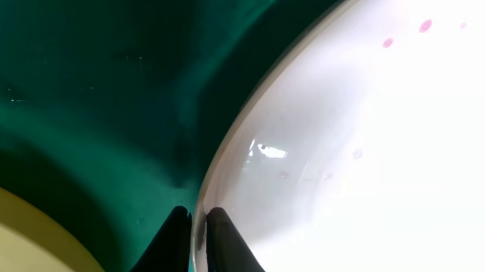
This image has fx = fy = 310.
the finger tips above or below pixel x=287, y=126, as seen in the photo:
below
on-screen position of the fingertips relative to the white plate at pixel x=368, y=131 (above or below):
below
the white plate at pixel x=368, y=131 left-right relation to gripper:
right
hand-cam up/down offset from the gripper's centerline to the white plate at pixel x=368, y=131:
up by 1.0 in
